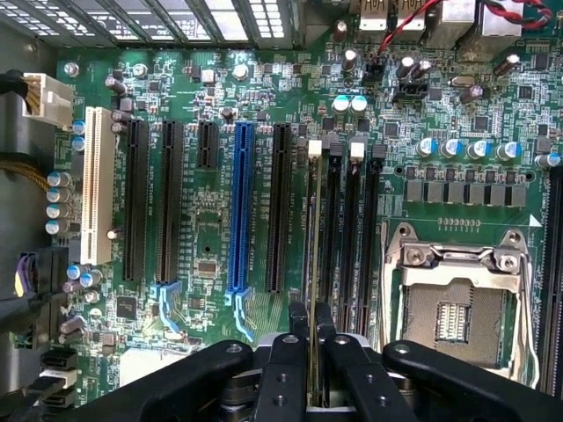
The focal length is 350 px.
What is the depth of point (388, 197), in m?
0.185
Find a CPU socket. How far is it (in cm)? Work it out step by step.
Location: (453, 308)
Edges: (380, 298), (530, 306)
Apparent size = √((530 − 380)² + (306 − 298)²) = 150 px
Physical size ≈ 7.5 cm
Distance = focal length × physical size ÷ apparent size = 350 × 7.5 ÷ 150 = 17.5 cm
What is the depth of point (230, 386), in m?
0.096
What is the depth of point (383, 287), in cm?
18.4
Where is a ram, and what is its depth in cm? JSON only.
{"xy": [313, 229], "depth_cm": 18.6}
